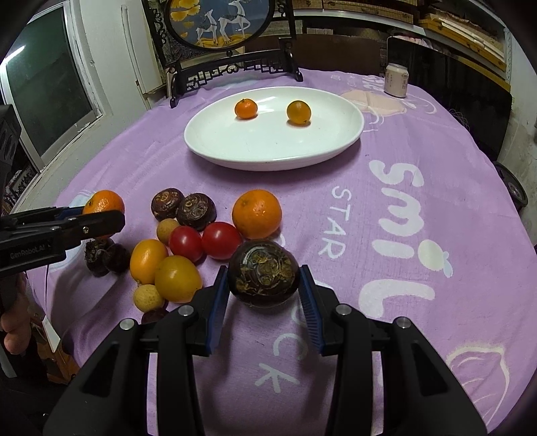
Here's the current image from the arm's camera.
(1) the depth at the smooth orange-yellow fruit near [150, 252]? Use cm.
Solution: 14.5 cm
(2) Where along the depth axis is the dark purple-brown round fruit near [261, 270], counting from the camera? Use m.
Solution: 0.105 m
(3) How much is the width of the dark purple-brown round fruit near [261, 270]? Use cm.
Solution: 3.8 cm
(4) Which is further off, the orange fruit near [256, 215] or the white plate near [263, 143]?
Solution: The white plate
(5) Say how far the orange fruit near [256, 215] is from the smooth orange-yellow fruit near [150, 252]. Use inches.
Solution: 3.5 in
